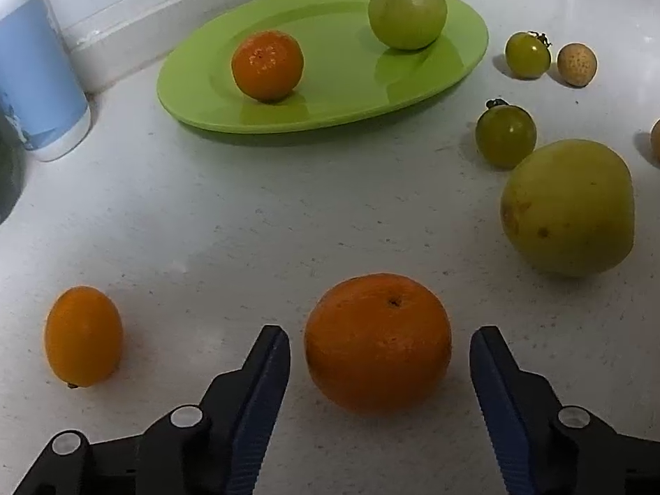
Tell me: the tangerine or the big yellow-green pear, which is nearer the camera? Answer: big yellow-green pear
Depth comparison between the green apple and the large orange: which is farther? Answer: green apple
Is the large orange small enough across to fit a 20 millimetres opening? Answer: No
